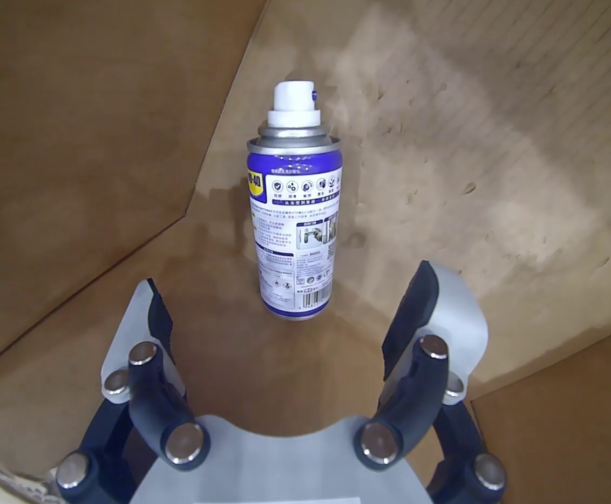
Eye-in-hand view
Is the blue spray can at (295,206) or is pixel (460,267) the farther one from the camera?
pixel (460,267)

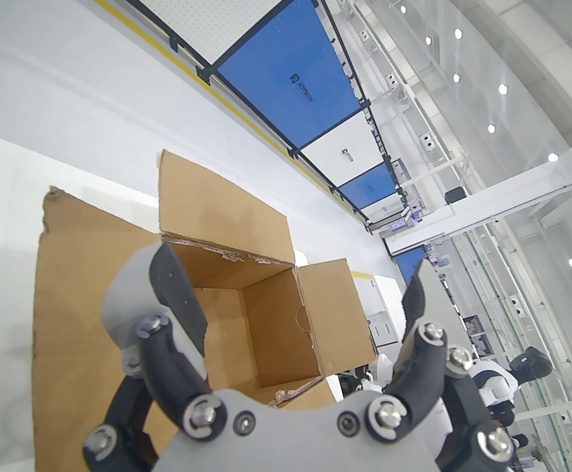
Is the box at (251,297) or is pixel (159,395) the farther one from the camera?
the box at (251,297)

